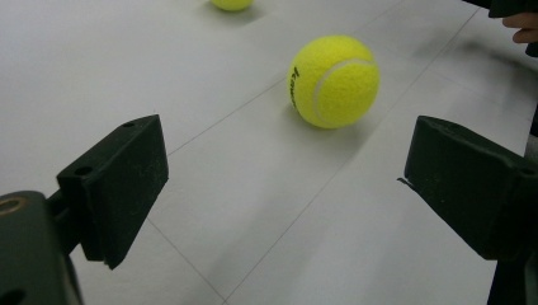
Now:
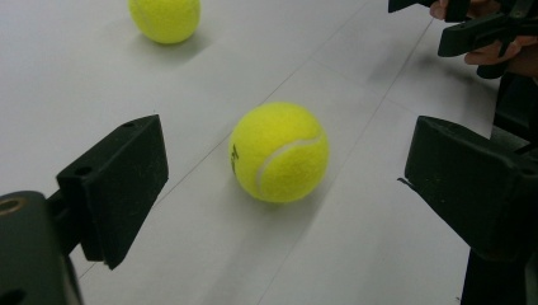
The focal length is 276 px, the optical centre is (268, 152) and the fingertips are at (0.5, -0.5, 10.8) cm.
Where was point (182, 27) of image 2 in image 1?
out of view
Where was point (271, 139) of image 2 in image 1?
[332, 55]
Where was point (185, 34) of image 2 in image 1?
[245, 3]
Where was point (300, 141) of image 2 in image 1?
[356, 60]
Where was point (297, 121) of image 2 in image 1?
[354, 45]
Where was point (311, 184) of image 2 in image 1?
[363, 105]
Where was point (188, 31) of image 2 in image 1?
[247, 1]
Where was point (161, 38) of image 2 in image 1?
[224, 5]
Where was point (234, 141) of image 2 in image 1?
[295, 64]
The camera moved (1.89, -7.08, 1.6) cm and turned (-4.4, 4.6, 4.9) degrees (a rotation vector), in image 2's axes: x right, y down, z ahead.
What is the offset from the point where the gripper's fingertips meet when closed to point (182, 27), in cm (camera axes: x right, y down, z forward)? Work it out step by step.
Same point in image 1: out of view, so can't triangulate
Estimated depth ≈ 26.2 cm
Right of the camera ≈ -8.3 cm
Down from the camera ≈ -12.0 cm
From the fingertips = (right, down, depth) − fingertips = (-8.3, -12.0, 26.2) − (0.5, -0.5, 10.8) = (-8.8, -11.5, 15.4) cm
Between the fingers? no
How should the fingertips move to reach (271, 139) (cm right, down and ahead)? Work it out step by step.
Same point in image 1: (332, 55)
Lens distortion: small
Without the rotation = (332, 55) rotated by (4.4, -4.6, -4.9) degrees = (301, 28)
Disparity in y = 28 − 139 = -111 px
Pixels from centre = 28 − 152 = -124 px
Depth = (focal length × move down − pixels from centre × move ahead) ÷ disparity = (276 × (-7.08) − (-124) × 1.6) ÷ (-111) = (-1954.08 − (-198.4)) ÷ (-111) = -1755.68 ÷ (-111) = 15.8 cm
Right of the camera = (x − centre x) × depth ÷ focal length = (271 − 268) × 15.8 ÷ 276 = 0.2 cm
Down from the camera = (y − centre y) × depth ÷ focal length = (139 − 152) × 15.8 ÷ 276 = -0.7 cm
From the fingertips = (right, down, depth) − fingertips = (0.2, -0.7, 15.8) − (0.5, -0.5, 10.8) = (-0.3, -0.2, 5.0) cm
Between the fingers? no
